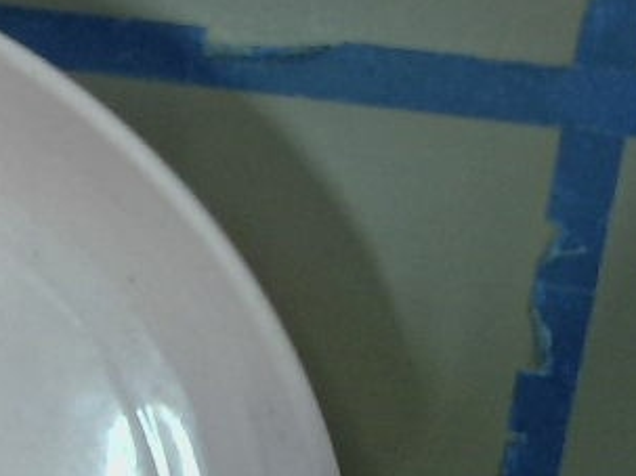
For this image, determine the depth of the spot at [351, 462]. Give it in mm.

176

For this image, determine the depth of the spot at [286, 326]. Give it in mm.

171

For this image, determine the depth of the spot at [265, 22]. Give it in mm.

160

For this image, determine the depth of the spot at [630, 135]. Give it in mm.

156

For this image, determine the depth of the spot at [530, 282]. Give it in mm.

163

